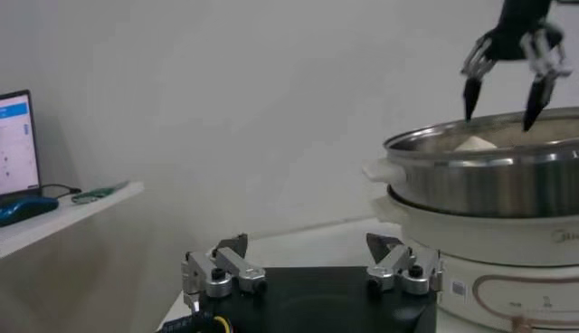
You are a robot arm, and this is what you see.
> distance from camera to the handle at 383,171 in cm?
39.5 cm
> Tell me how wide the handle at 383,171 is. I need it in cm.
5.7 cm
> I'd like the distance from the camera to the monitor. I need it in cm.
66.3 cm
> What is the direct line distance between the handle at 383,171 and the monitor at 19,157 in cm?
78.4 cm
